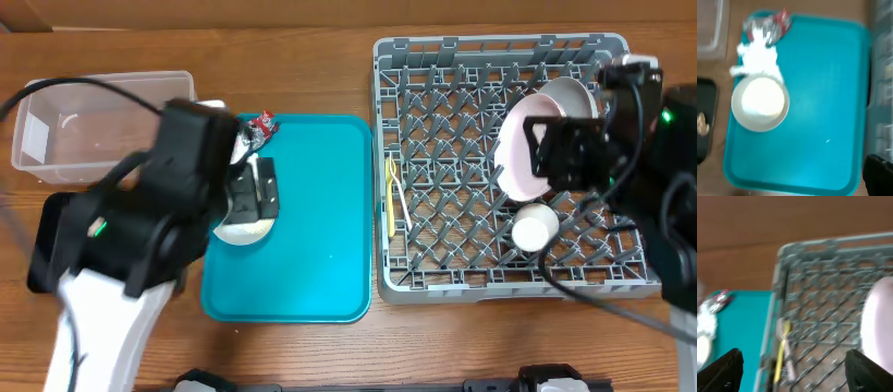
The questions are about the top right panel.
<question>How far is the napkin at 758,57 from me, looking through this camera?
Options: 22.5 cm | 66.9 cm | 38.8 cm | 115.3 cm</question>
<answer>38.8 cm</answer>
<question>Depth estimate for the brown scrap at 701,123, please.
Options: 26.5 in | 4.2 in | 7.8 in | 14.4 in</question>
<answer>14.4 in</answer>
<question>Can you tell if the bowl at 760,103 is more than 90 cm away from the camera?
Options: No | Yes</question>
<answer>No</answer>
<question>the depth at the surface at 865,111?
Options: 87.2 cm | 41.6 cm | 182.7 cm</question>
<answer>41.6 cm</answer>
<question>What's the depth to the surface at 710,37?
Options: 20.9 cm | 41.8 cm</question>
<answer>41.8 cm</answer>
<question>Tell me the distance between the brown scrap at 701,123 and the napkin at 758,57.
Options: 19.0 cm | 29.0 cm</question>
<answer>19.0 cm</answer>
